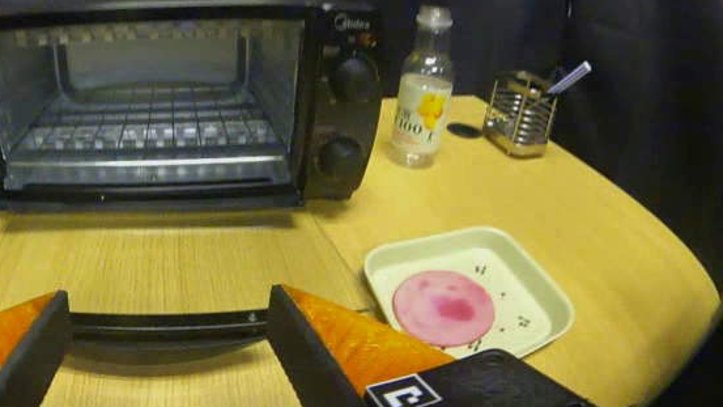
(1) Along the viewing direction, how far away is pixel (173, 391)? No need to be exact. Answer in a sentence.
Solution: It's roughly 20 centimetres from the lens.
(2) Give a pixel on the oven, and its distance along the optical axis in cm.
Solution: (158, 106), 40 centimetres
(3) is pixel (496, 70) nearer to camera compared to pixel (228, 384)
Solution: No
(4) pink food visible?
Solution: Yes
